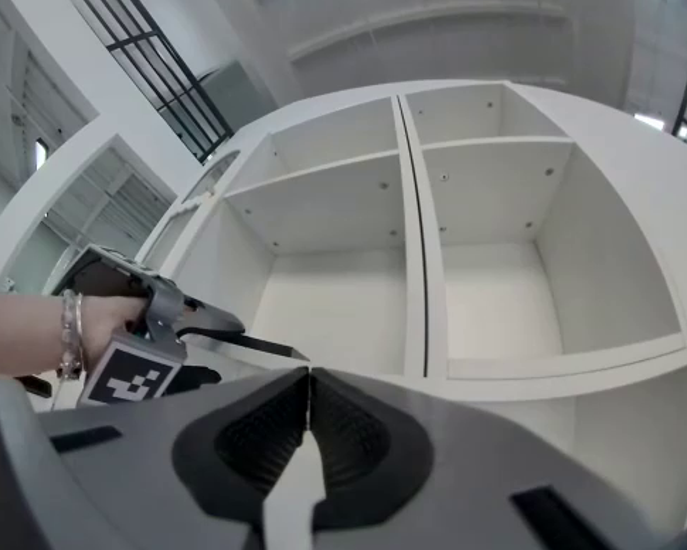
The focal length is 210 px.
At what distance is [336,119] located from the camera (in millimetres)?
519

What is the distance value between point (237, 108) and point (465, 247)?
14.604 ft

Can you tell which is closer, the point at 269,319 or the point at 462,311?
the point at 462,311

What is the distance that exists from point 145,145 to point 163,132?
247 mm

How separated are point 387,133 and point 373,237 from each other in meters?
0.324

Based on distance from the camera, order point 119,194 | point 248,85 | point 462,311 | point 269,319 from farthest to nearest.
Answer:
1. point 248,85
2. point 119,194
3. point 269,319
4. point 462,311

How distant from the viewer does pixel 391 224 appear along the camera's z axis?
43.7cm

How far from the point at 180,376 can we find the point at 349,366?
0.301 meters

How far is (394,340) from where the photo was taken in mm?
404

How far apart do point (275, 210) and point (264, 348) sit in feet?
1.045

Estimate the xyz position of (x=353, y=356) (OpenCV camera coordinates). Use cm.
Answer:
(2.2, 16.0, 41.2)

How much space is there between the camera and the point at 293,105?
1857 mm

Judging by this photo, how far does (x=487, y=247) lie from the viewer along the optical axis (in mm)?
433

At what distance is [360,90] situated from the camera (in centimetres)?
141.2

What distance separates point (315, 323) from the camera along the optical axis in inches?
18.57

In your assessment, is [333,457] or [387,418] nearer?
[387,418]

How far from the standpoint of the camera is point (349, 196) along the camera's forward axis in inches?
15.21

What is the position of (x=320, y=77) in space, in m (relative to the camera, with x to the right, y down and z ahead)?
(-0.281, -3.401, 2.820)

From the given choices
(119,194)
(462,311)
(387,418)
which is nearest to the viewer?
(387,418)

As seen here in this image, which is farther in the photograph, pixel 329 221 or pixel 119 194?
pixel 119 194

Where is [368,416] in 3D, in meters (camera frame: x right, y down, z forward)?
(0.010, 0.050, 0.069)

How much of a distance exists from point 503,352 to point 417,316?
0.293 m

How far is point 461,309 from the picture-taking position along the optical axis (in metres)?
0.396
